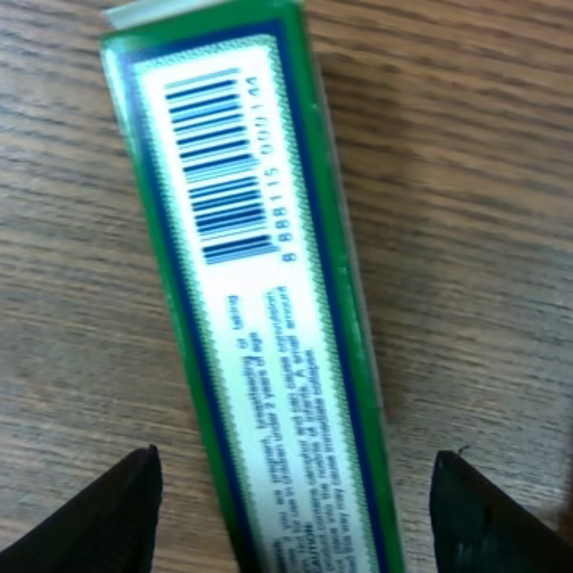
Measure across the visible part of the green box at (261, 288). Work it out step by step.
Physical size ≈ 2.6 cm
Edge pixels: (173, 310), (355, 265)
Size in the image = √((355 − 173)² + (310 − 265)²) = 187 px
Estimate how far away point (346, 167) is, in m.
0.099
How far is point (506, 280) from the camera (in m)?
0.103
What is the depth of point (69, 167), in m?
0.099
